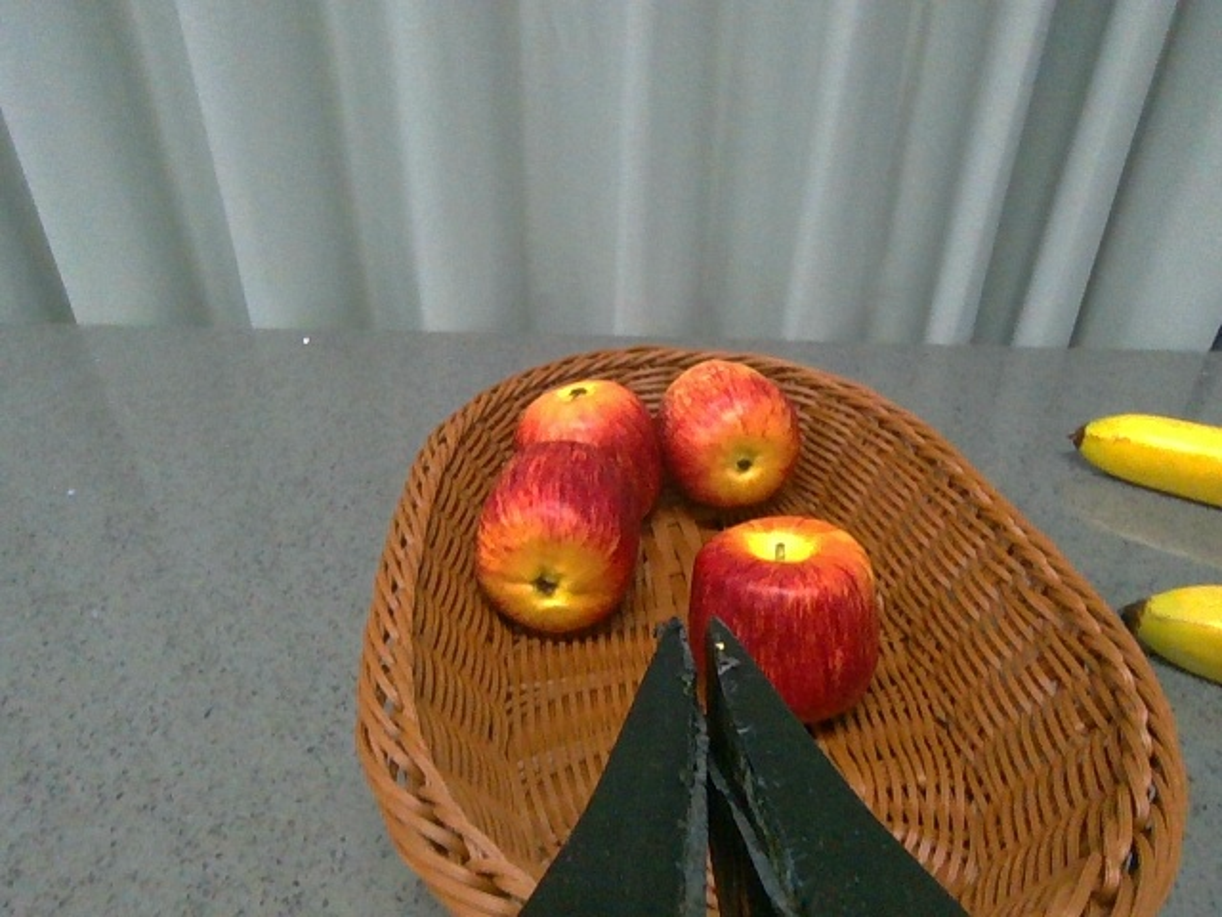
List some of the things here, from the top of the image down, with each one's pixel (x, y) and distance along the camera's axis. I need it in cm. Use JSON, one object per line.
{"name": "red apple", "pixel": [610, 415], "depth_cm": 34.2}
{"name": "red apple", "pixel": [730, 436], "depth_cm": 34.3}
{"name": "yellow banana", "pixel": [1169, 455], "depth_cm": 42.1}
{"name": "red apple", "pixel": [558, 528], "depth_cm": 27.8}
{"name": "red apple", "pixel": [797, 591], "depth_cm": 23.7}
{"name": "yellow banana", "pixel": [1182, 625], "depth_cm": 30.7}
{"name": "brown wicker basket", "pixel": [1011, 732], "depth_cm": 24.6}

